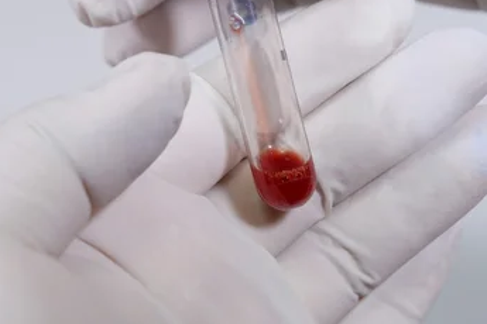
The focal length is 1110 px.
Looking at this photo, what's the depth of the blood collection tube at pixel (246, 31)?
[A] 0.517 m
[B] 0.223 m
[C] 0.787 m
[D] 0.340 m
B
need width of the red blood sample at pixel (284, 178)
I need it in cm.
1.1 cm
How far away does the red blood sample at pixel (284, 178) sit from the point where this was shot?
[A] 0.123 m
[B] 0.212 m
B
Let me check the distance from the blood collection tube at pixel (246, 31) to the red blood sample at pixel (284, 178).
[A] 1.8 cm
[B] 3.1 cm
B
